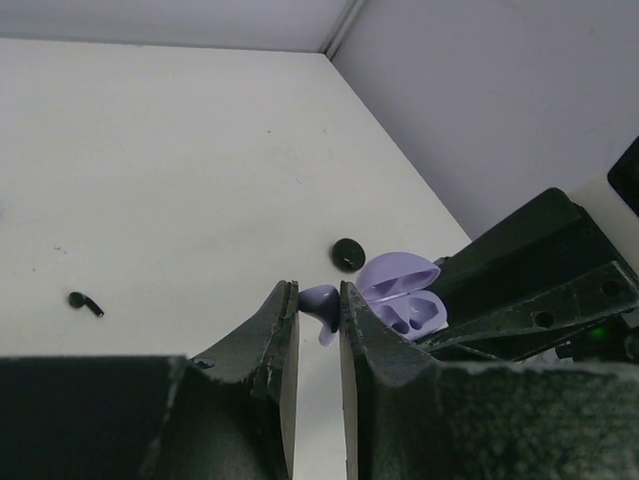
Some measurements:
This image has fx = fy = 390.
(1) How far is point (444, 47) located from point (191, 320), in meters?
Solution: 0.643
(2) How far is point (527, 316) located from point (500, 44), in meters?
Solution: 0.615
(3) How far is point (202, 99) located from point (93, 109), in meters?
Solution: 0.152
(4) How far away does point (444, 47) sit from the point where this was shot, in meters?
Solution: 0.706
